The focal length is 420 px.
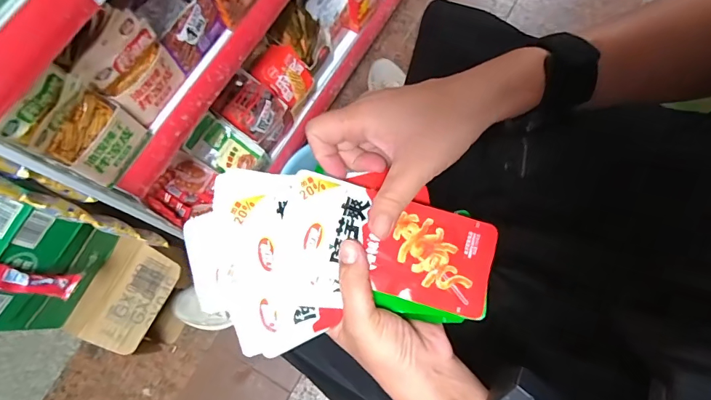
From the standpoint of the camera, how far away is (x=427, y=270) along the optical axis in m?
0.296

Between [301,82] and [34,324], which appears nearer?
[34,324]

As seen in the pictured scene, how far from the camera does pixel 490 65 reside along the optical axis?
0.938ft

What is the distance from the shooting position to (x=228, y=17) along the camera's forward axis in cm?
61.9

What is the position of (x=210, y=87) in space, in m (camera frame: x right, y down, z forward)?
(-0.222, -0.172, 0.640)

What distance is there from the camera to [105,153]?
1.759ft

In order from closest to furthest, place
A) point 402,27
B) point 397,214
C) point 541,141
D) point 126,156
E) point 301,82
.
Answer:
1. point 397,214
2. point 541,141
3. point 126,156
4. point 301,82
5. point 402,27

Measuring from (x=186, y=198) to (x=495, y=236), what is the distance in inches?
27.76

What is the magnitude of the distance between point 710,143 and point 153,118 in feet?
2.044

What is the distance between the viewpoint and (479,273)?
0.303 metres

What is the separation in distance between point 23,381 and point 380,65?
3.470 feet

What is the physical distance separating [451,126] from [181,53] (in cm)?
46.2

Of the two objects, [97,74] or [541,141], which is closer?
[541,141]

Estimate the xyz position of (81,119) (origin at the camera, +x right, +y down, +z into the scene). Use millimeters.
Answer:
(-317, -93, 485)

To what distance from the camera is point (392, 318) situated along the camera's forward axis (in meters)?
0.284

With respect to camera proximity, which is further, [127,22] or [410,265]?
[127,22]

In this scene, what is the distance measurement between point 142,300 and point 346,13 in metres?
0.718

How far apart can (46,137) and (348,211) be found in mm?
367

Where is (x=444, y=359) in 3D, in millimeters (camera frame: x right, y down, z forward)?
(63, 112, 294)

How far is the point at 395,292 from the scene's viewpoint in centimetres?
29.5

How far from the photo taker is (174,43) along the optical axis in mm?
565

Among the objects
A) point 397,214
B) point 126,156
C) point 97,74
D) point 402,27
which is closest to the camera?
point 397,214

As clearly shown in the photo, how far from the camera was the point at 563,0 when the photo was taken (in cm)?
112.4
